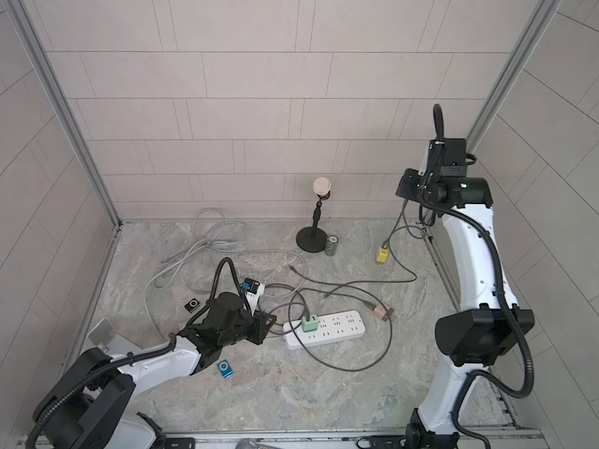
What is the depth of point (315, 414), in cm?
80.0
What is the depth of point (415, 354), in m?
0.89
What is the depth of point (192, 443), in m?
0.75
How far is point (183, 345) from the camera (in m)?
0.60
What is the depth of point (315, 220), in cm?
107.9
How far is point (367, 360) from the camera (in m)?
0.88
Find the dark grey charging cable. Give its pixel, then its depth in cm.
(342, 288), 102.2 cm
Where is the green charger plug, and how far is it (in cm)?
(310, 325), 88.0 cm
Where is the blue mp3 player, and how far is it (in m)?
(225, 368), 0.854 m
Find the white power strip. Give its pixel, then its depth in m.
(343, 326), 0.918 m
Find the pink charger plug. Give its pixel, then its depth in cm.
(383, 313), 94.6 cm
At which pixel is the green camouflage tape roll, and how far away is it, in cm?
(332, 242), 106.6 cm
